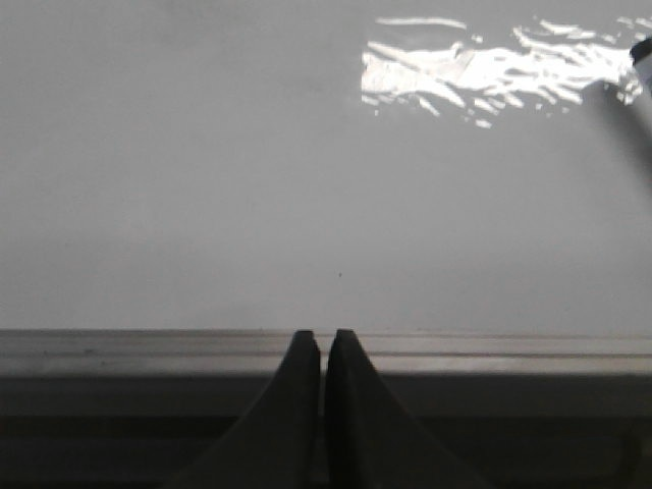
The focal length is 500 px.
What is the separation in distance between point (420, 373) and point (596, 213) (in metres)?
0.11

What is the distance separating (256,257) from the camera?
0.22 metres

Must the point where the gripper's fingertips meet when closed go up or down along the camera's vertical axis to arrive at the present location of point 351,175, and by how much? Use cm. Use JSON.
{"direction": "up", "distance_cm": 5.5}

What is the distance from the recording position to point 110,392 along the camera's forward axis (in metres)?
0.20

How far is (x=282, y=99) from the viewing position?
0.748 ft

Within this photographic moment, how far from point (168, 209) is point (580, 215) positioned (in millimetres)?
181

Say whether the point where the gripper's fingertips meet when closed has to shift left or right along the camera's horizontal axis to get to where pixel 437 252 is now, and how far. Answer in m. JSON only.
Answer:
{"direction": "right", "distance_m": 0.049}

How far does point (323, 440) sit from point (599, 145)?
0.19 meters

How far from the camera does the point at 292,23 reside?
0.764 ft

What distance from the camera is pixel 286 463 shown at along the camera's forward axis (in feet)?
0.22

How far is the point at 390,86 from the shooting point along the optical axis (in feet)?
0.76

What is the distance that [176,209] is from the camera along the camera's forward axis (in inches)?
8.68

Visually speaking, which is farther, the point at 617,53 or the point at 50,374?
the point at 617,53

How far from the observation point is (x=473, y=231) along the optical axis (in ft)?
0.72

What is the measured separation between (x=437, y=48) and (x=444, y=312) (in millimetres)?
121

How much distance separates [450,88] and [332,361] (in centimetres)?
16.9

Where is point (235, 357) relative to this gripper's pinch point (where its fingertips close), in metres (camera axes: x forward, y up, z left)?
(0.083, -0.020, 0.036)

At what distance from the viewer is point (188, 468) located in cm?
6.4

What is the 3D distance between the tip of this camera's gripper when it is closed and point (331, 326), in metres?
0.10

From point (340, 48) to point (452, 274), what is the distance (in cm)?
11.4

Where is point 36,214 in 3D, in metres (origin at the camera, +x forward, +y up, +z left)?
(0.219, 0.004, 0.125)

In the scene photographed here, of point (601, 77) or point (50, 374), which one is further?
point (601, 77)

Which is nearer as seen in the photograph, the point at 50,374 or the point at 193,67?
the point at 50,374

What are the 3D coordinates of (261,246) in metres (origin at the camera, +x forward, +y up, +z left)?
(0.219, -0.010, 0.029)

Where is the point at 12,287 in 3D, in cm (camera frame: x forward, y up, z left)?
(21.4, -2.7, 13.2)
